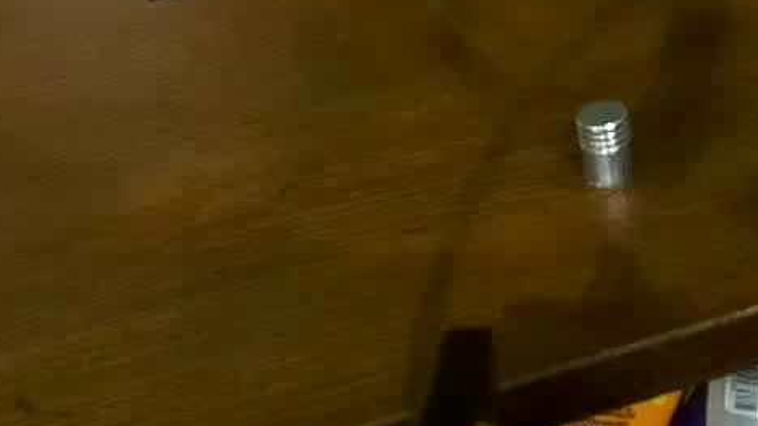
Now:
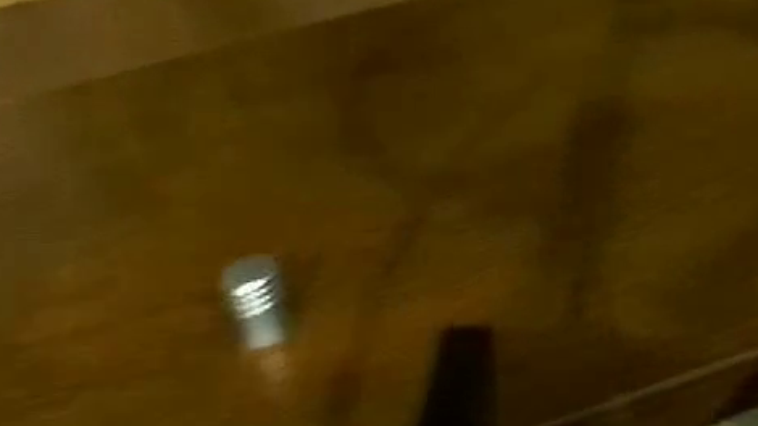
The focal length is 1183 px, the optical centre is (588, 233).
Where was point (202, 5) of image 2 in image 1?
out of view
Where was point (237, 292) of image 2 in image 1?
[594, 131]
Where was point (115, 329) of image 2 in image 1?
[462, 169]
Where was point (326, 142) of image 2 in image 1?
[626, 3]
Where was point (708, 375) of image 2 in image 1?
out of view
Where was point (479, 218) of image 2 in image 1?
out of view
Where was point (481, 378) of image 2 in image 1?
on the gripper
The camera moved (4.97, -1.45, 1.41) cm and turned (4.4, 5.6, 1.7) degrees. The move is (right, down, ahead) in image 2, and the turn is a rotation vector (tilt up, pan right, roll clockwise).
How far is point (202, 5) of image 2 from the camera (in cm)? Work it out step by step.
Same point in image 1: out of view, so can't triangulate
Depth ≈ 105.1 cm
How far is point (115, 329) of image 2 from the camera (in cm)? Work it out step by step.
Same point in image 1: (462, 169)
Lens distortion: small
With the camera's turn undone = (462, 169) rotated by (-4.4, -5.6, -1.7) degrees = (343, 265)
Shift in x = 343 − 115 = 228 px
Pixels from centre = 343 − 588 = -245 px
Depth = (focal length × move right − pixels from centre × move ahead) / shift = (1183 × 4.97 − (-245) × 1.41) / 228 = (5879.51 − (-345.45)) / 228 = 6224.96 / 228 = 27.3 cm
